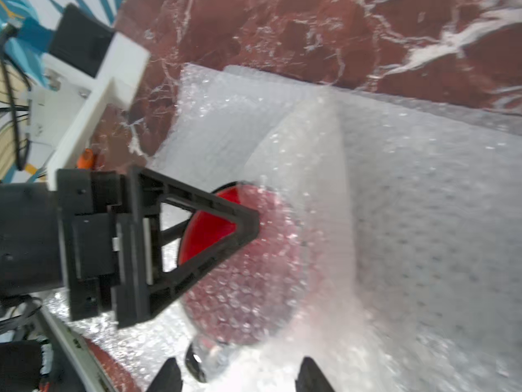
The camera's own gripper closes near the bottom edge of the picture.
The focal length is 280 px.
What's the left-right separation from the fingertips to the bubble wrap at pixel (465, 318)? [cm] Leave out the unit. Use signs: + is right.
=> 13.8
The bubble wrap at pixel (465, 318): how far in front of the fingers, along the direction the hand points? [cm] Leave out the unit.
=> 6.3
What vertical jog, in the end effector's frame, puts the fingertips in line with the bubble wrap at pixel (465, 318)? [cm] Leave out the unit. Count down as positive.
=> 4.2
